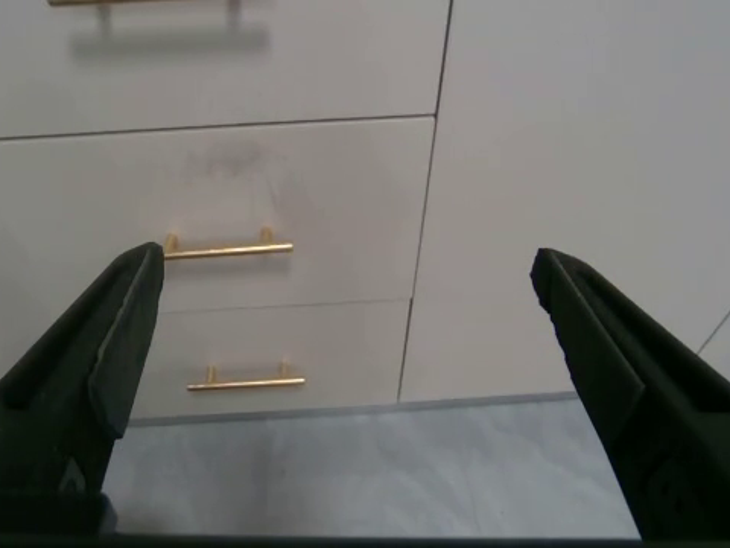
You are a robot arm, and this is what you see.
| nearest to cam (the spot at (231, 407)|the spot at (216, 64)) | the spot at (216, 64) |
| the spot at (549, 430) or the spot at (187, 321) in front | the spot at (187, 321) |
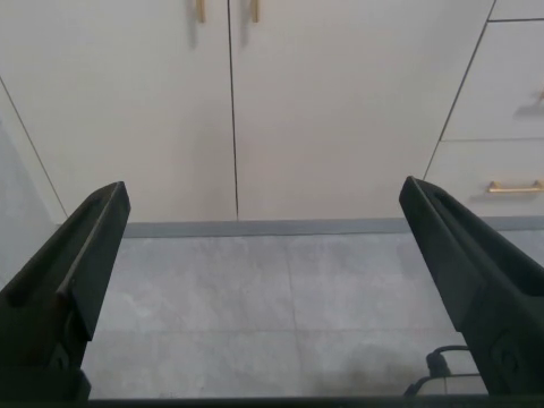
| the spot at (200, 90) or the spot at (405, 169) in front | the spot at (200, 90) |
